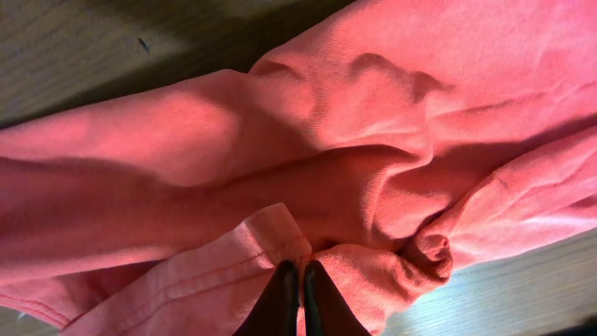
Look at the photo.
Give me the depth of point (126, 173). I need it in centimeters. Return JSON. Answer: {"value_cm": 14.3}
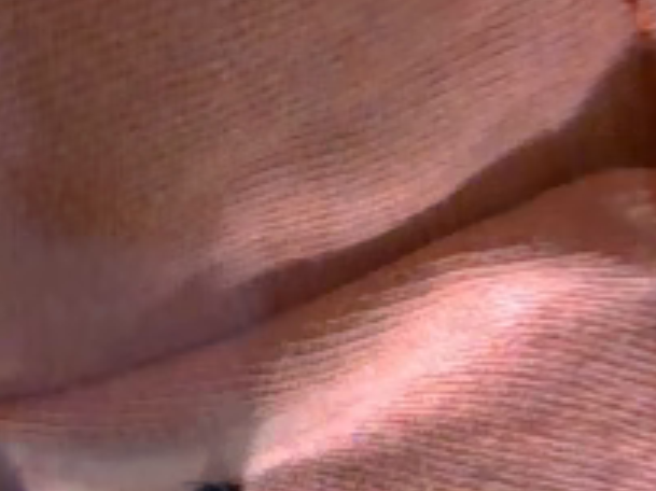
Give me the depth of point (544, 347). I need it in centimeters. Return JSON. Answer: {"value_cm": 8.7}
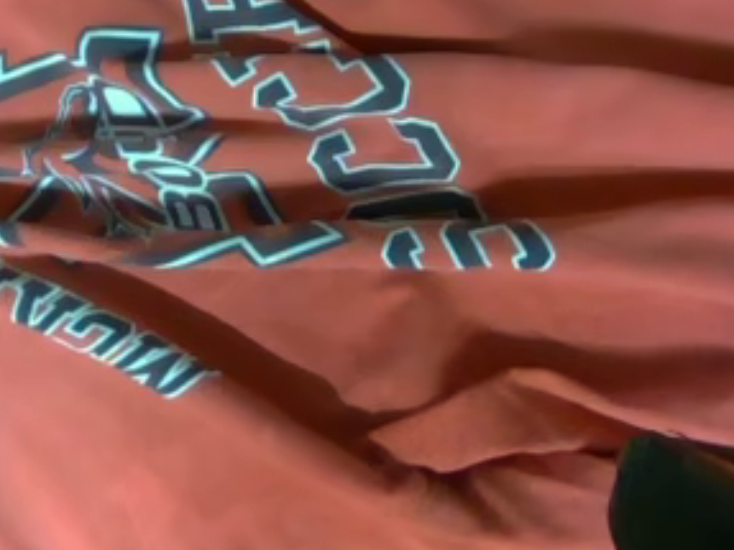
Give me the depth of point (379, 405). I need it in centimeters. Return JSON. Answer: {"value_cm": 32.1}
